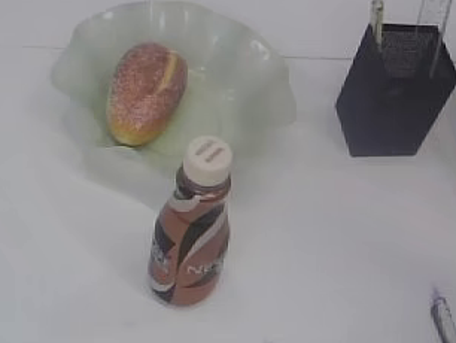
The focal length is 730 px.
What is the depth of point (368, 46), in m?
0.67
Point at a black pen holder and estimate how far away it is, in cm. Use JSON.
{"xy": [398, 87], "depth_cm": 65.0}
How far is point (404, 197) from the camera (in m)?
0.71
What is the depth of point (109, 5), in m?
0.78
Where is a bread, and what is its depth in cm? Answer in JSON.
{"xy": [149, 79], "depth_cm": 64.9}
